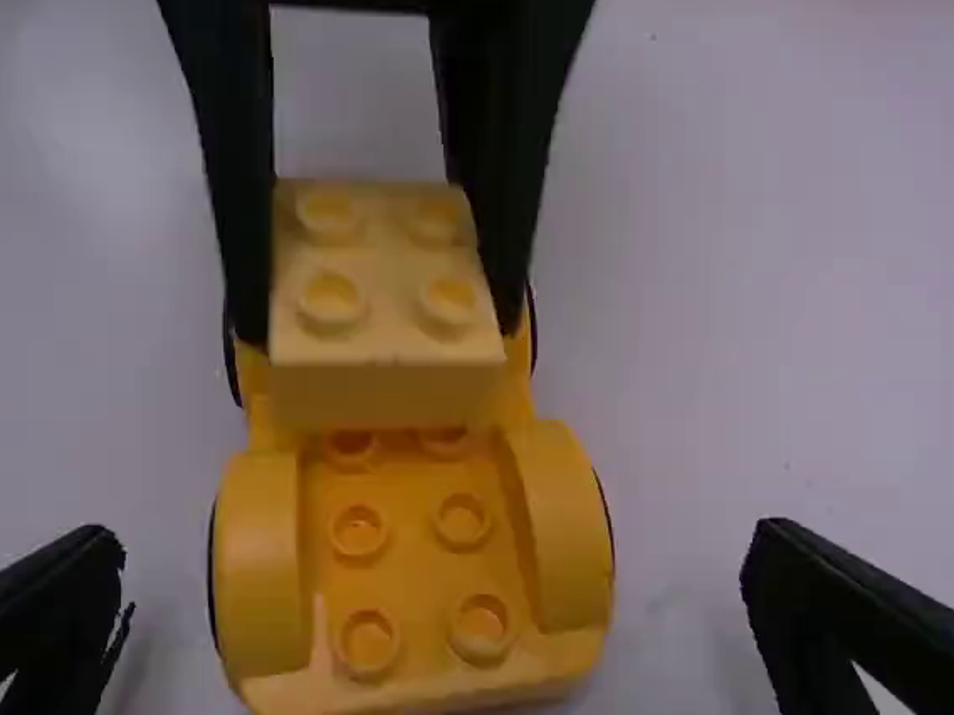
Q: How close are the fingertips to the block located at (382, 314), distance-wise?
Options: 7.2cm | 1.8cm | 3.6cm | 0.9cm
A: 3.6cm
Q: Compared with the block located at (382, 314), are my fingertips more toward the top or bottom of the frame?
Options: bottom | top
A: bottom
